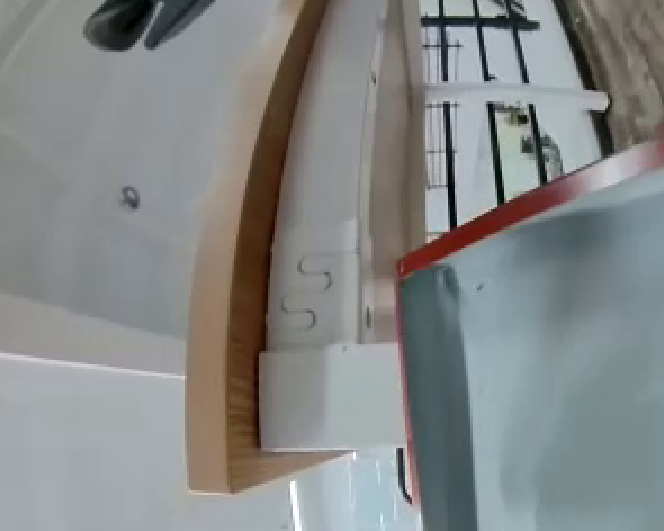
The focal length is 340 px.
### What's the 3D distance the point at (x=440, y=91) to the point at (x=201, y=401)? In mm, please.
1354 millimetres

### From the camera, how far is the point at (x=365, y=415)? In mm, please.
147 millimetres

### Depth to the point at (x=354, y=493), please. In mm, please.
4704 millimetres

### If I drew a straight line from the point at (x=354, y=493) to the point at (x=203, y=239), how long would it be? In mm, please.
5763 millimetres

